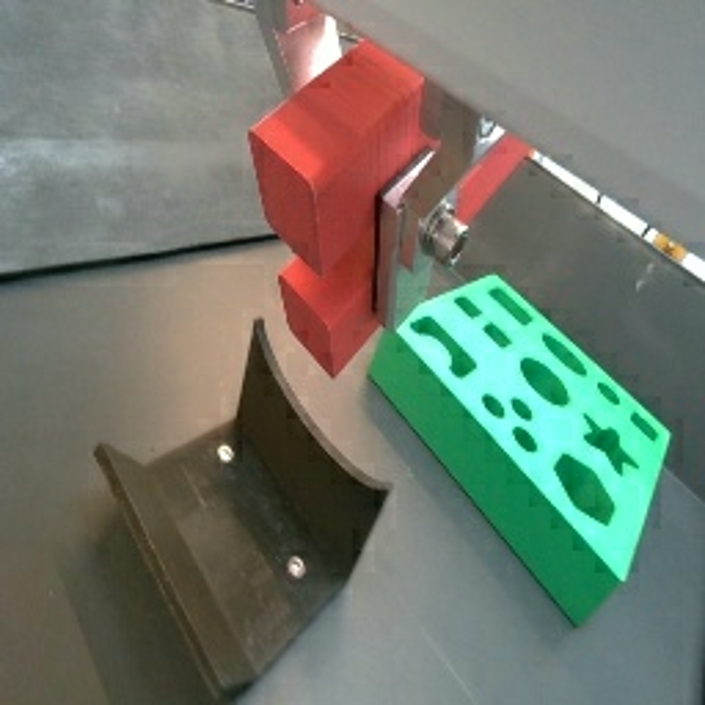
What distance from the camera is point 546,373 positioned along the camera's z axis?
1.453ft

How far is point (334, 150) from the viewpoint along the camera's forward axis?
0.107 m

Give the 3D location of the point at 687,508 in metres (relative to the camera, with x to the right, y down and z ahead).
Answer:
(0.375, 0.128, 0.466)

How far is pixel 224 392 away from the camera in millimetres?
338

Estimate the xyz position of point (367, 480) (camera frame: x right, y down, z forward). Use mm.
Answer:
(13, 54, 243)

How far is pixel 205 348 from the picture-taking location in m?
0.361

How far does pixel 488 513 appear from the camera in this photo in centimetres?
35.1

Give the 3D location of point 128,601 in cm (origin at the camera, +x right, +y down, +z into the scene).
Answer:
(-11.5, 9.9, 22.6)

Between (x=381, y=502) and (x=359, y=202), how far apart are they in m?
0.154

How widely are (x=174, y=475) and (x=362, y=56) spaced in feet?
0.737

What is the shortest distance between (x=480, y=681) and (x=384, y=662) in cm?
6.5

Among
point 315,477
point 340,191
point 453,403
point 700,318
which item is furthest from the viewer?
point 700,318

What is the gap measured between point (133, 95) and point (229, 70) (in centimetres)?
12.1

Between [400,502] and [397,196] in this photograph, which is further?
[400,502]

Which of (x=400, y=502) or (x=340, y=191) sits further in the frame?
(x=400, y=502)

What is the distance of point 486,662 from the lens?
276mm

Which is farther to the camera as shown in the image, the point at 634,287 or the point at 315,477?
the point at 634,287

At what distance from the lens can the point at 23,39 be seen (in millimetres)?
348

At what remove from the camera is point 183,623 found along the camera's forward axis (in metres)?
0.194

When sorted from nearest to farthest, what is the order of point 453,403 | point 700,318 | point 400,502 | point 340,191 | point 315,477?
point 340,191
point 315,477
point 400,502
point 453,403
point 700,318

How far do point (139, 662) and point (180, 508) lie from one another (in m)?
0.066

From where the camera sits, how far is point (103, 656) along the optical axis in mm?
208

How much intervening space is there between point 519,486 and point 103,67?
451mm
